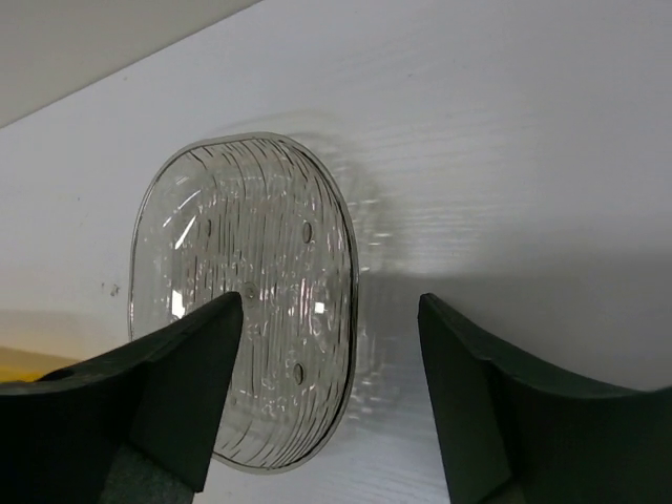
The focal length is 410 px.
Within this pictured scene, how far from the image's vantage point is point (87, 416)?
6.0cm

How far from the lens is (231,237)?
199mm

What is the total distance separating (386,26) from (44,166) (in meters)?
0.301

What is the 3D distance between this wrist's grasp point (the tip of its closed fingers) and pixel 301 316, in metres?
0.030

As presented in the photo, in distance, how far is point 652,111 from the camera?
0.367 feet

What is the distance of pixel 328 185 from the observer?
0.164 meters

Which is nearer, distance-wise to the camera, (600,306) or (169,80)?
(600,306)

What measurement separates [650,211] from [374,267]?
0.088 meters

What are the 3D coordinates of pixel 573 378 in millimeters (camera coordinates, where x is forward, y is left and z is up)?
(74, -42, -24)

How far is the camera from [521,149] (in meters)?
0.130

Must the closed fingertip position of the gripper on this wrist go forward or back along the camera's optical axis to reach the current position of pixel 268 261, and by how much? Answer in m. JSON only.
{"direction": "forward", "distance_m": 0.037}

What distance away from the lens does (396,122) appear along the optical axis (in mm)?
154

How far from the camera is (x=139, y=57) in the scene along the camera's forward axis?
24.7 centimetres

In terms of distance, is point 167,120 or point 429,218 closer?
point 429,218

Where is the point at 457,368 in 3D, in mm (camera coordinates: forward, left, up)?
(96, -26, -28)

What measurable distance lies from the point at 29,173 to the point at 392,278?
338 mm

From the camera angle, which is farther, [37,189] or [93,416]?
[37,189]

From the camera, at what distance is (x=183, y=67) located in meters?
0.225

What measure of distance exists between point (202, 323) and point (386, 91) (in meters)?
0.107

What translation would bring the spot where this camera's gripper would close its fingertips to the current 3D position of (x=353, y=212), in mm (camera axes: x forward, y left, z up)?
(13, -9, 33)

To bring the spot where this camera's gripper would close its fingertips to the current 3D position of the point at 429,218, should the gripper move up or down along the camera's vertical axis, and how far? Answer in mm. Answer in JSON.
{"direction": "up", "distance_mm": 30}

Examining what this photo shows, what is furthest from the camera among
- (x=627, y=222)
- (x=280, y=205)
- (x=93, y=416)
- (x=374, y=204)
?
(x=280, y=205)

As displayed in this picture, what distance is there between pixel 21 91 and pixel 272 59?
23.3 cm

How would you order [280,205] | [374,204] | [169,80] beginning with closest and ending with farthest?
[374,204] < [280,205] < [169,80]

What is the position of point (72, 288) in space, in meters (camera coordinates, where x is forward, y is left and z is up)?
(0.291, 0.195, -0.028)

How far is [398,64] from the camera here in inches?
6.07

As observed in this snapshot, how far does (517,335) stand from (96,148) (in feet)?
0.930
